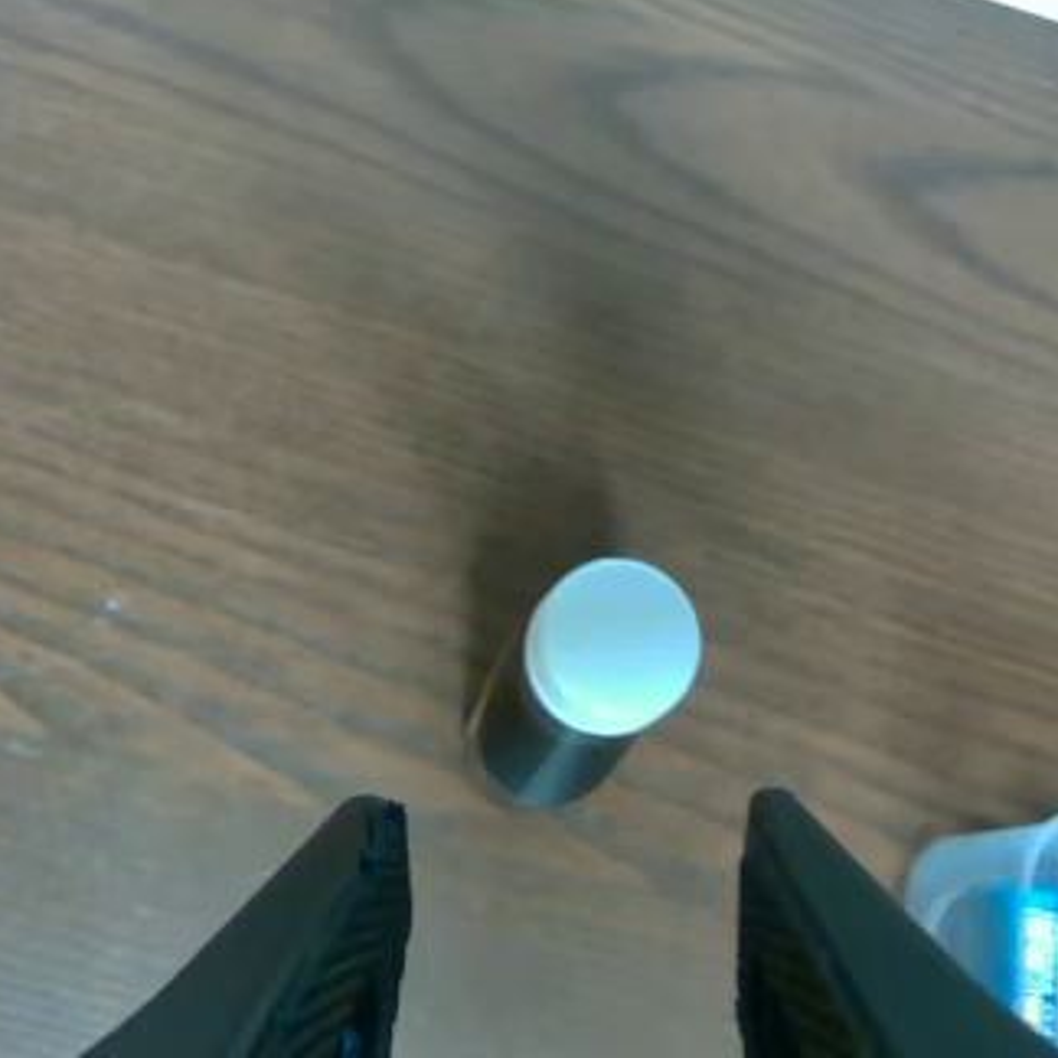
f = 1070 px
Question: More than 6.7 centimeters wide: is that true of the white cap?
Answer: no

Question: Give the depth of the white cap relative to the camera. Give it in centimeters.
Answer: 18.8

